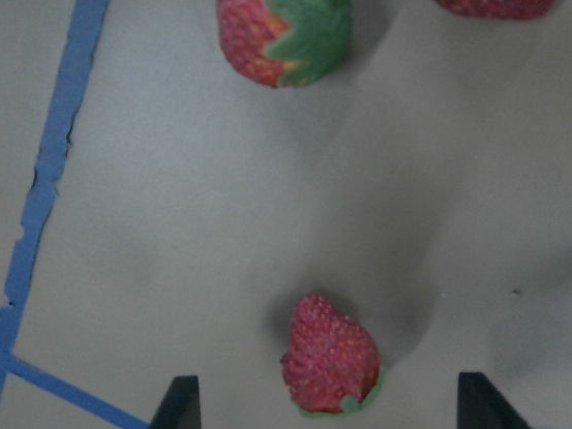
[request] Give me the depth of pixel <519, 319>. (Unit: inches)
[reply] 5.9 inches
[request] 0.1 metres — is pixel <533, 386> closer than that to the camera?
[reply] No
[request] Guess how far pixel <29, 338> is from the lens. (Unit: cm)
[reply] 19.1 centimetres
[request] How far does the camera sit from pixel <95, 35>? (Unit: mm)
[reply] 141 millimetres
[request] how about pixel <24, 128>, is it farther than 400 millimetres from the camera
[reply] No
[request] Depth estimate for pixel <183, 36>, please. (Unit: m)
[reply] 0.137 metres
